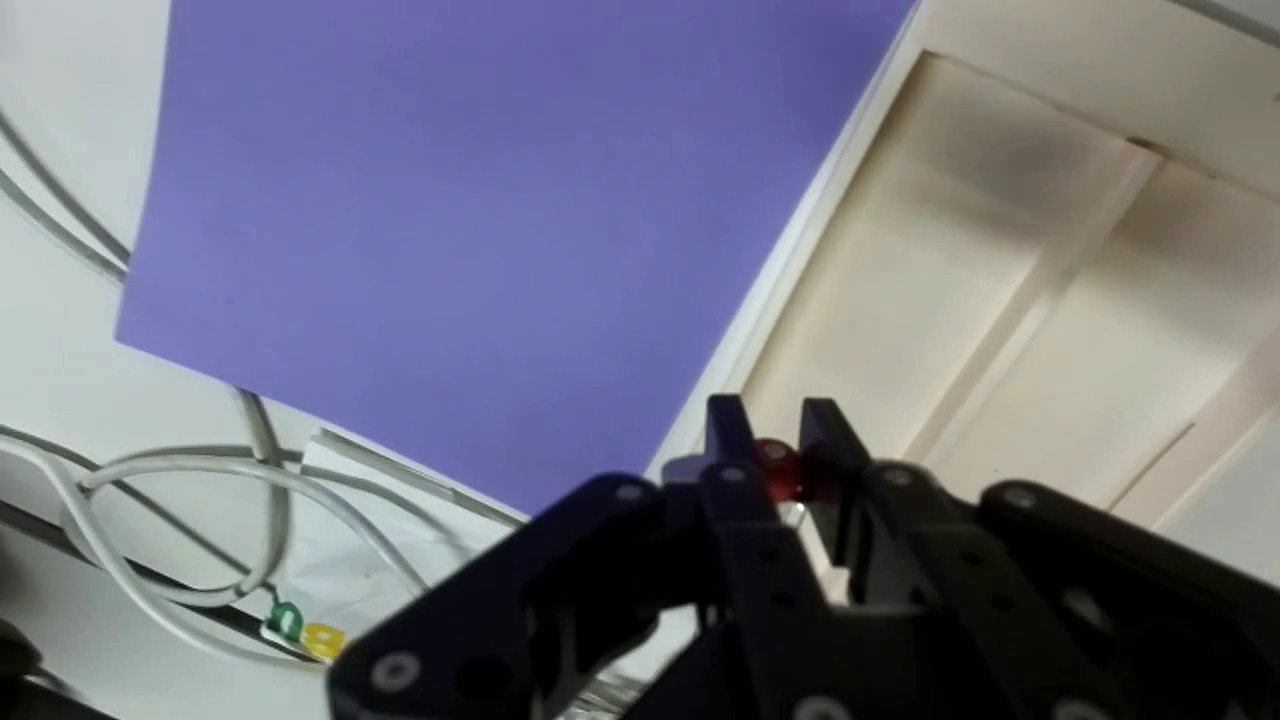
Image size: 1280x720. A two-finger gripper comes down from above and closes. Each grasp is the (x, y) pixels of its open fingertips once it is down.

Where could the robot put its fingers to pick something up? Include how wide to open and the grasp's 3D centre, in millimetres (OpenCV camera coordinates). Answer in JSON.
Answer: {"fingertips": [[251, 485], [253, 421]], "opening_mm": 43, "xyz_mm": [-206, 48, 388]}

